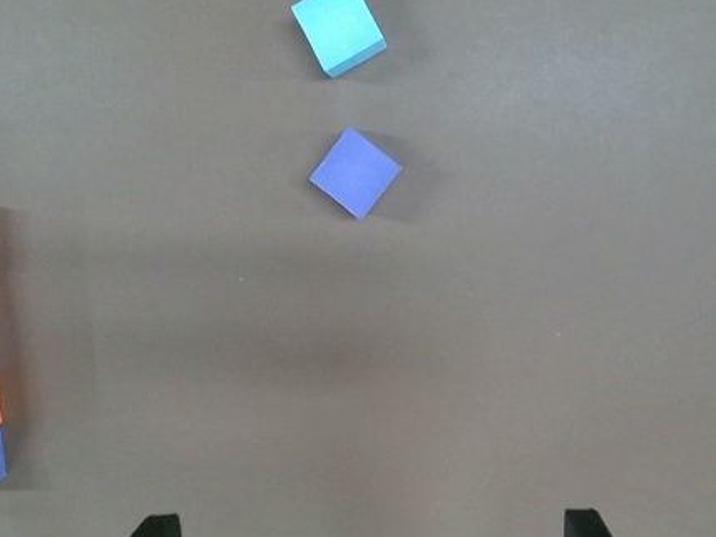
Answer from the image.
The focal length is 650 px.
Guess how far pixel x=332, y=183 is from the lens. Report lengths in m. 0.591 m.
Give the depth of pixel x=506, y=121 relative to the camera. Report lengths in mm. 619 mm.
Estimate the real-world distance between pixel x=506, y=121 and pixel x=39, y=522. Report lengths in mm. 681 mm.
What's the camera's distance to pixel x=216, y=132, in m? 0.655 m.
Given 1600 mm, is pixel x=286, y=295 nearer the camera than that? Yes.
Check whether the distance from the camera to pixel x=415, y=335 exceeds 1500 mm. No.
